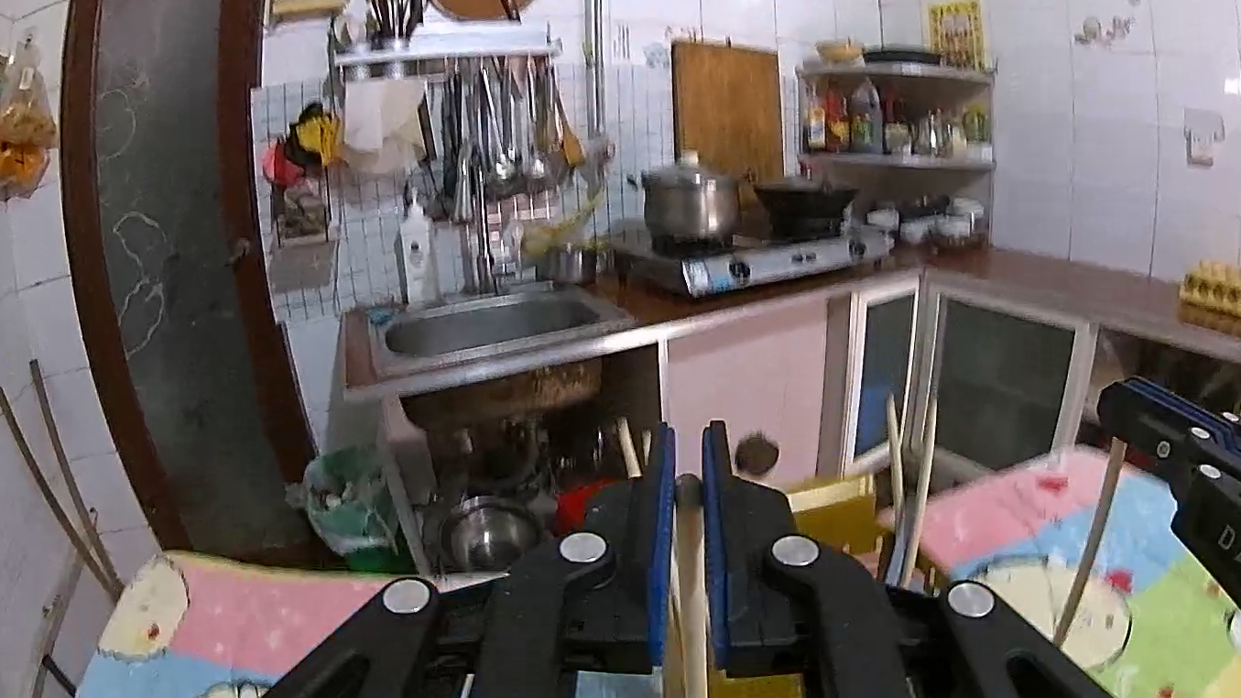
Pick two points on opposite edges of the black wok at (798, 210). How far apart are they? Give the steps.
True size: about 24.2 cm
Edges: (764, 210), (847, 210)
Size in pixels = 847 - 764 = 83 px
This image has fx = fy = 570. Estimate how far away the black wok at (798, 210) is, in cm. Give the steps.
Depth = focal length * true size / size in pixels = 570 * 24.2 / 83 = 166.2 cm
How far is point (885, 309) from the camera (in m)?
1.54
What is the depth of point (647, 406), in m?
1.20
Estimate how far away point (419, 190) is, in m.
1.29
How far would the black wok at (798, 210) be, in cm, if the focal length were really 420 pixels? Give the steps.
Depth = focal length * true size / size in pixels = 420 * 24.2 / 83 = 122.5 cm
